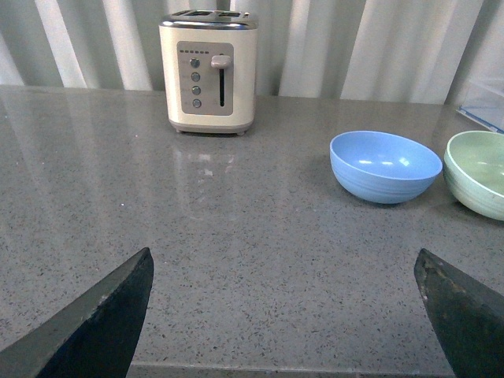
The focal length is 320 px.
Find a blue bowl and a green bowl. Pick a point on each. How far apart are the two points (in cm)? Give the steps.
Blue bowl: pixel (382, 167), depth ≈ 44.2 cm
Green bowl: pixel (482, 168), depth ≈ 43.8 cm
Gap across the image ≈ 14.1 cm
Depth gap = 44.2 - 43.8 = 0.4 cm
Distance = sqrt(gap across the image^2 + depth gap^2) = sqrt(14.1^2 + 0.4^2) = 14.1 cm
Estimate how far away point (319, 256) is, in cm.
31.4
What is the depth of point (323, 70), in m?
0.746
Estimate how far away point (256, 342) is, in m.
0.235
